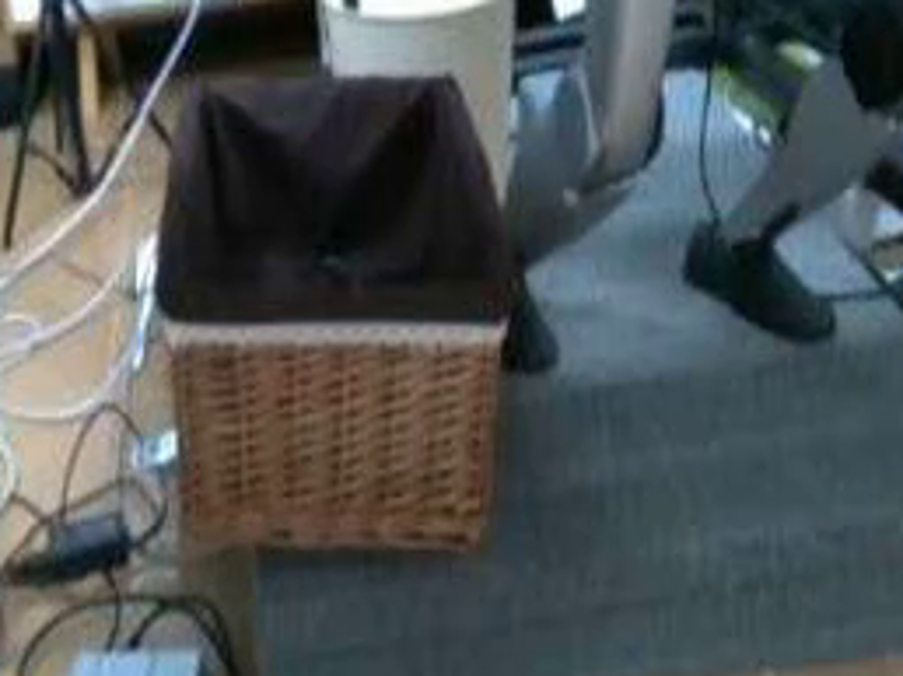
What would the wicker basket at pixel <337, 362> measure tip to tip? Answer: 29.1 centimeters
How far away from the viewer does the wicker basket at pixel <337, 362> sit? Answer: 101.0 centimeters
